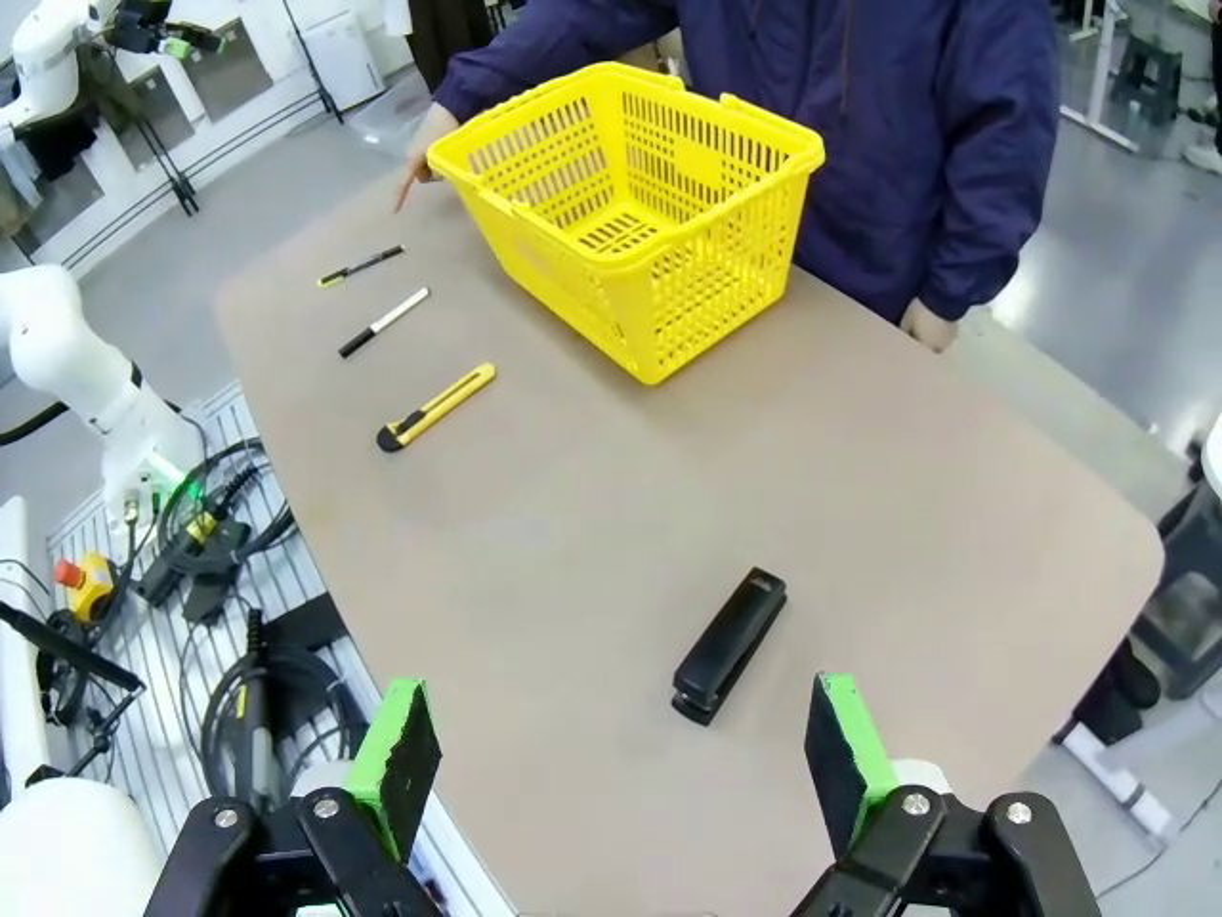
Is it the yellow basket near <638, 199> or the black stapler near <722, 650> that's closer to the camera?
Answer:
the black stapler
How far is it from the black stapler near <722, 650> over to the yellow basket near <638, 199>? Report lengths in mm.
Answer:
Close to 594 millimeters.
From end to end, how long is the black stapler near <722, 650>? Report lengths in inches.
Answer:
I'd guess 4.7 inches.
